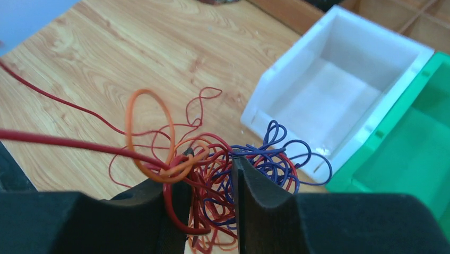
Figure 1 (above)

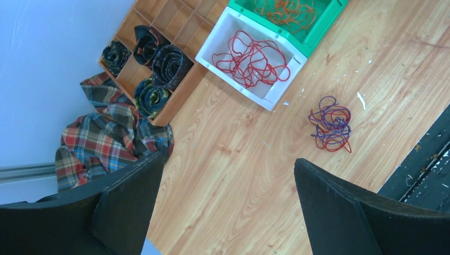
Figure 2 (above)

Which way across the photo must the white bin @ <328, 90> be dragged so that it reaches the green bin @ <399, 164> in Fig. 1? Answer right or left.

right

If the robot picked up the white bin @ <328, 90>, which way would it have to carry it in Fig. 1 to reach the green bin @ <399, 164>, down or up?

down

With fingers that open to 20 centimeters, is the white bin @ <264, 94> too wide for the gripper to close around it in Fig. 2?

No

